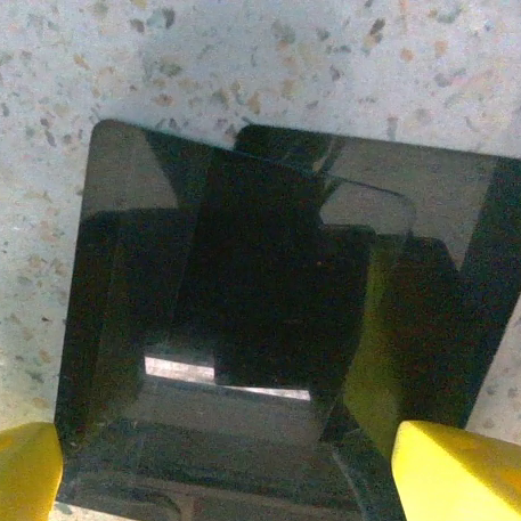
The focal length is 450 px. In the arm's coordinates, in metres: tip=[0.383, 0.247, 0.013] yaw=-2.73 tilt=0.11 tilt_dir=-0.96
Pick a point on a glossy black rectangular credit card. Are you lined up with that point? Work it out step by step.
Glossy black rectangular credit card: at (310, 296)
Going straight down, the gripper lands at: (226, 442)
Gap right in the picture ≈ 0.016 m
Gap up in the picture ≈ 0.034 m
Picture right, in the arm's axes = (cos(yaw), sin(yaw)) = (cos(-2.73), sin(-2.73)) = (-0.916, -0.400)
Picture up, in the arm's axes = (-sin(yaw), cos(yaw)) = (0.400, -0.916)
Move = gap right × picture right + gap up × picture up = 0.016 × (-0.916, -0.400) + 0.034 × (0.400, -0.916) = (-0.001, -0.038) m
Goal = tip + move = (0.383, 0.247) + (-0.001, -0.038) = (0.382, 0.209) m
Length of the move = √((-0.001)² + (-0.038)²) = 0.038 m
Lined up (within 0.02 m)? 0.038 ≥ 0.02, so no
